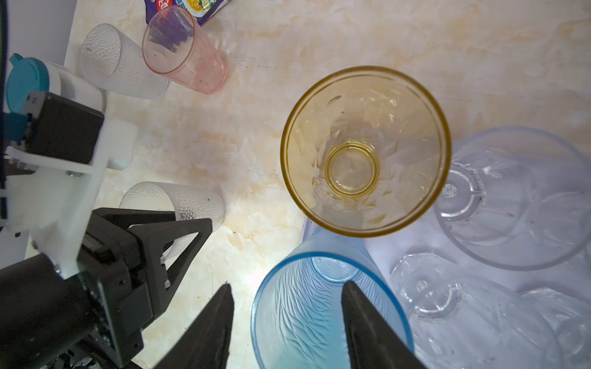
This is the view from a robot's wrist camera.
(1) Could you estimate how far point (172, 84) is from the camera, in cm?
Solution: 32.3 centimeters
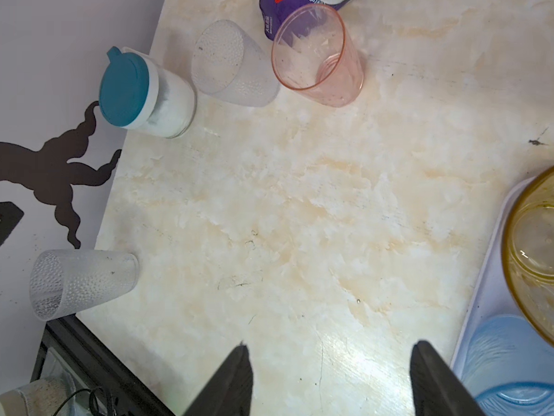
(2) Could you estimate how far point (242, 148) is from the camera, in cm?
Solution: 39.9 centimeters
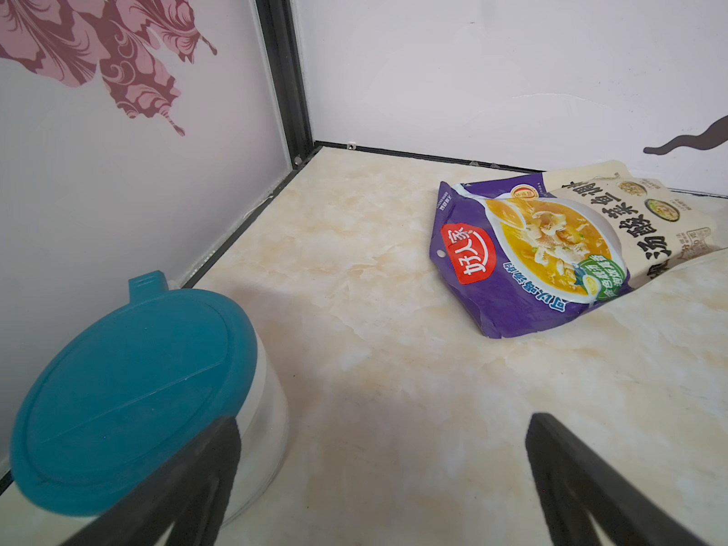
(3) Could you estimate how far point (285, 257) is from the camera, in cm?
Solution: 28.9 centimeters
